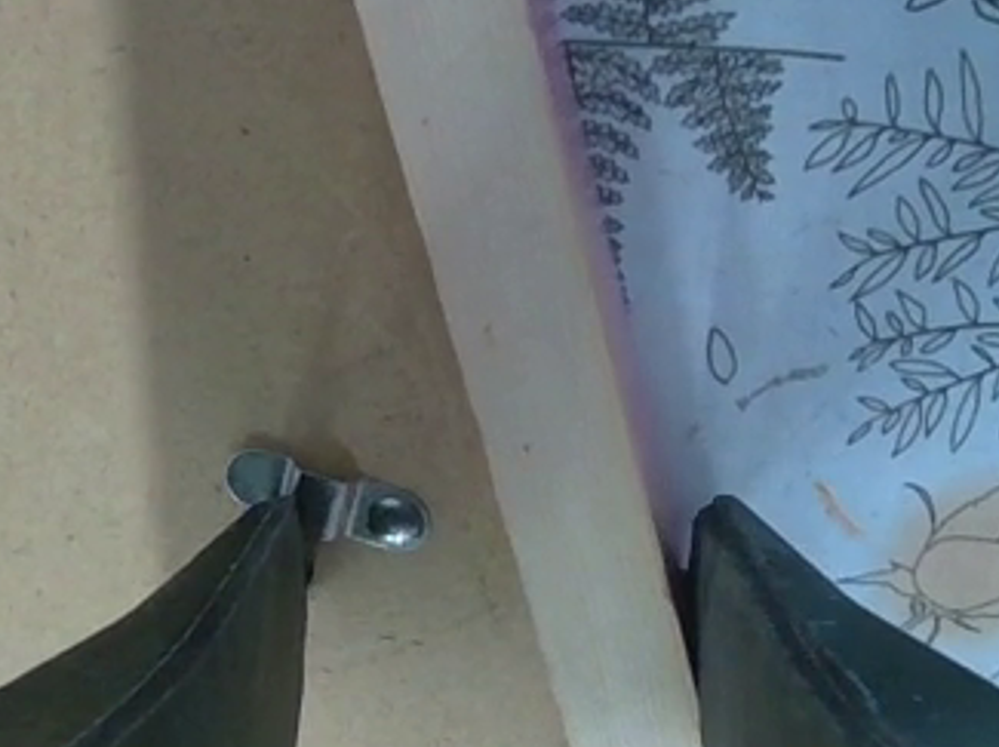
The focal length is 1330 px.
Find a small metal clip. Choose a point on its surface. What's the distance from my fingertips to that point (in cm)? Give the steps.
Where the fingertips would meet: pixel (497, 529), depth ≈ 14.9 cm
Small metal clip: pixel (361, 511), depth ≈ 15.5 cm
Forward = object depth - fingertip depth = 15.5 - 14.9 = 0.6 cm
Right of the fingertips ≈ -1.6 cm
Down from the fingertips ≈ -0.1 cm
Straight-line distance = √(forward² + right² + down²) = √(0.6² + (-1.6)² + (-0.1)²) = 1.7 cm
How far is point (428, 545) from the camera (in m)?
0.156
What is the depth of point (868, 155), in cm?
13.7
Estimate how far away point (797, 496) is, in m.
0.152
